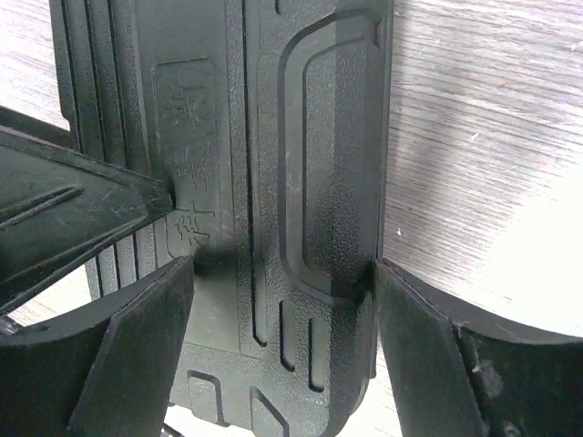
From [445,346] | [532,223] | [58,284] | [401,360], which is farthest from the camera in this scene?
[58,284]

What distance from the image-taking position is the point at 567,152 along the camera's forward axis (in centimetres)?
14.8

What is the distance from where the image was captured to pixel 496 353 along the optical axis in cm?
6.0

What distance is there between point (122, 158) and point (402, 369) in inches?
5.48

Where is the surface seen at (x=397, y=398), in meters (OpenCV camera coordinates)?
(0.036, 0.056, 0.114)

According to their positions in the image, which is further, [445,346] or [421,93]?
[421,93]

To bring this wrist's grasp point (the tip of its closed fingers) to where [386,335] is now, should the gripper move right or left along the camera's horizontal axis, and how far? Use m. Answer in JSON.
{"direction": "right", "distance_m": 0.037}

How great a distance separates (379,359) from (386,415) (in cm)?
3.6

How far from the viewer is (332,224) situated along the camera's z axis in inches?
4.80

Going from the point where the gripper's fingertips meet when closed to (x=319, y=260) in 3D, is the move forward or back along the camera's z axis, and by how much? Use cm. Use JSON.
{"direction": "back", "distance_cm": 2.2}

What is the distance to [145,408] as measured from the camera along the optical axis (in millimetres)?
98

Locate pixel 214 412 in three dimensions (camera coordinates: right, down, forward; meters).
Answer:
(-0.033, 0.088, 0.164)

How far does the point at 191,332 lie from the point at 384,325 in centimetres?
8.6

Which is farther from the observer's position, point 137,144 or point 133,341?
point 137,144

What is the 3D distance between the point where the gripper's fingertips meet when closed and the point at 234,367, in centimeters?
5.0

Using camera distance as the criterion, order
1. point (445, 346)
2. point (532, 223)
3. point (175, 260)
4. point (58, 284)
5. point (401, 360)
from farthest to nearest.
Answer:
1. point (58, 284)
2. point (532, 223)
3. point (175, 260)
4. point (401, 360)
5. point (445, 346)

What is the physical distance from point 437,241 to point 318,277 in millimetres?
79

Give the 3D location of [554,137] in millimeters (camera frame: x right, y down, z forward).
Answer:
(113, -36, 149)

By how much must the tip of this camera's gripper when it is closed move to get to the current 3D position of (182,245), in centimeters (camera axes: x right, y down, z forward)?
(-4.2, -0.8, 0.3)

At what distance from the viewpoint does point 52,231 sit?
4.66 inches

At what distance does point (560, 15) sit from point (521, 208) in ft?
0.255

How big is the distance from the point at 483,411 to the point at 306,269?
0.237 feet

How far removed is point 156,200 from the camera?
142mm

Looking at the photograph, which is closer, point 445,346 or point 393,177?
point 445,346

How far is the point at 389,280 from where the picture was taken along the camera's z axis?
121mm

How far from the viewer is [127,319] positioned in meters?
0.086

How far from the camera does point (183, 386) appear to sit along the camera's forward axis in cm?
16.9
